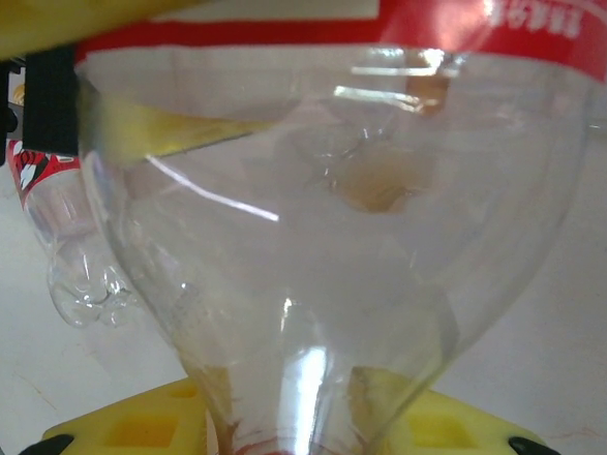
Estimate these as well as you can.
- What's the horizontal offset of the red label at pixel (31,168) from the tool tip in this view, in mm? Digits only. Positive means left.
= +189
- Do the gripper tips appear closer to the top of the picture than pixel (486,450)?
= yes
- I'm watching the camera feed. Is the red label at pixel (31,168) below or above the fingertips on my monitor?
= above
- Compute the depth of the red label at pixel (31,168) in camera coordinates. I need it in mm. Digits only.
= 297
